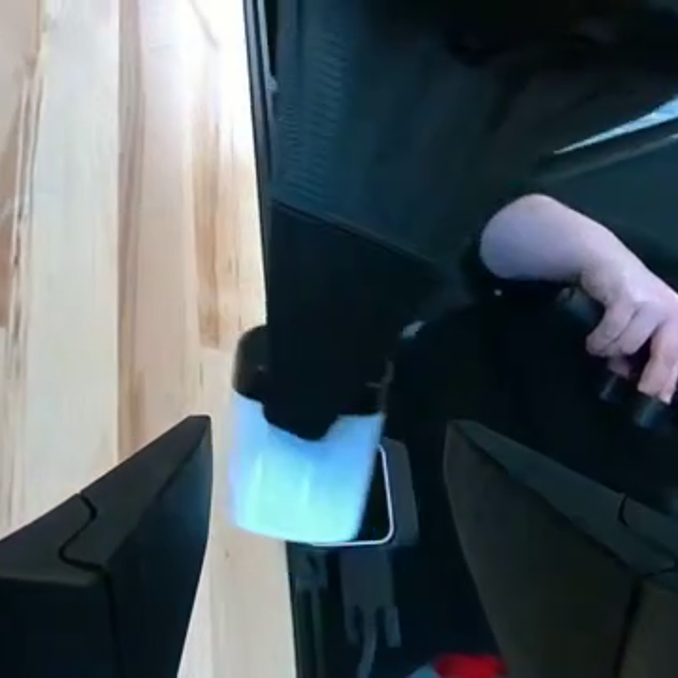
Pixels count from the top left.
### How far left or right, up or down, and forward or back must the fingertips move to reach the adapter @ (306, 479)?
0.4 centimeters to the left; 0.7 centimeters down; 0.1 centimeters forward.

